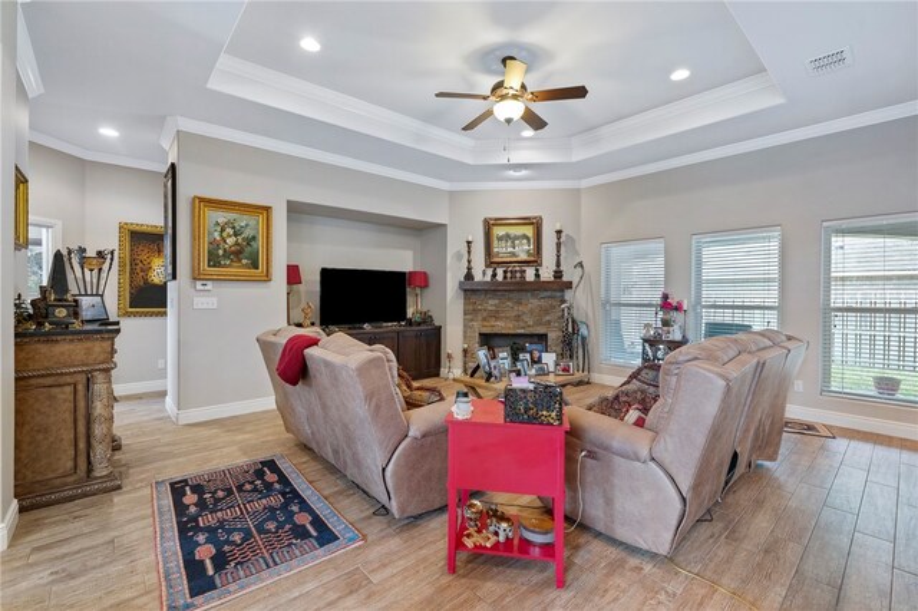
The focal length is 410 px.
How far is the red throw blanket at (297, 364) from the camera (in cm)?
257.0
